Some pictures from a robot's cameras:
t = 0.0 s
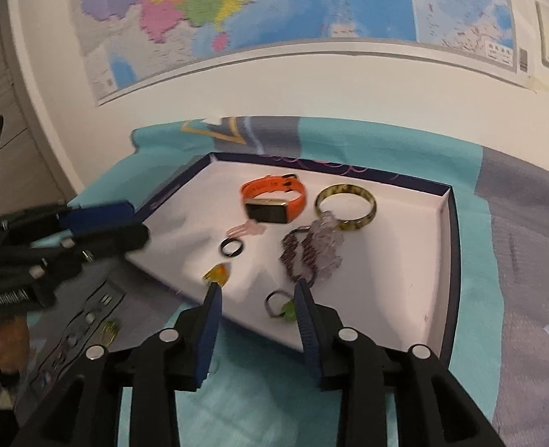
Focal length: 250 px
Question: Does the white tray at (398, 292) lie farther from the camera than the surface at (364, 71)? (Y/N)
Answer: N

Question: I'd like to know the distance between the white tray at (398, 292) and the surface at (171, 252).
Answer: 20.7 cm

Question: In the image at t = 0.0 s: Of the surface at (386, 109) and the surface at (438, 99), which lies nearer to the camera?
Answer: the surface at (438, 99)

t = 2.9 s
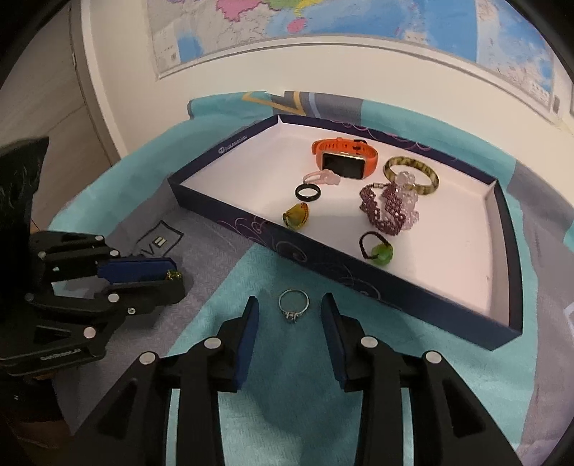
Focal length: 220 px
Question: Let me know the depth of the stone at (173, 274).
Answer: 13.7 cm

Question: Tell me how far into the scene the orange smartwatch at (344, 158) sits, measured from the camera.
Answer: 18.6 cm

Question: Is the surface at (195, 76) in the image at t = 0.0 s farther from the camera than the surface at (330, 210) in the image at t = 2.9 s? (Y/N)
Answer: Y

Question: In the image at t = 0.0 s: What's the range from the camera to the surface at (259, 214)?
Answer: 23.6 cm

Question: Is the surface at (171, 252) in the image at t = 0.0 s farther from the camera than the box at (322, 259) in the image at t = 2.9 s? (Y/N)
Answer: Y

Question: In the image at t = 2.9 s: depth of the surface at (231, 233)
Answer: 17.2 cm

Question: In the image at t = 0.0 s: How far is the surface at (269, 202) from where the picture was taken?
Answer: 22.7 cm

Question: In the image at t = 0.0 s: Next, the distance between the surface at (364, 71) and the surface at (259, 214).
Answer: 22.1 cm

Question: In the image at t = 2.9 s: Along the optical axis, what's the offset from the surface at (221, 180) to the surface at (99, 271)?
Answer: -10.8 cm

